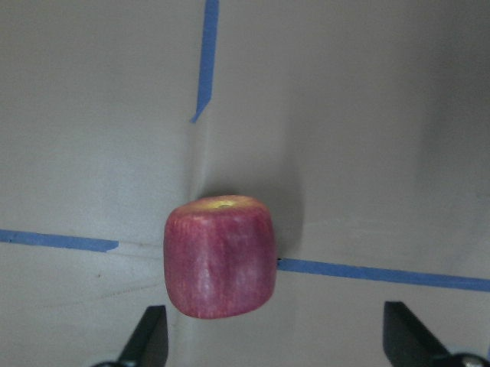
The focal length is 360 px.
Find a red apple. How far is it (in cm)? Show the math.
Pixel: (220, 258)
Edge pixels: (164, 262), (275, 252)
Size in the image = √((275 - 164)² + (262 - 252)²) = 111 px
Actual size ≈ 6.8 cm
Depth = focal length × actual size / size in the image = 360 × 6.8 / 111 = 22.1 cm
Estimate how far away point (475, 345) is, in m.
0.28
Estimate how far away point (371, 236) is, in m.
0.27
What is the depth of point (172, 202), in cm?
26.6
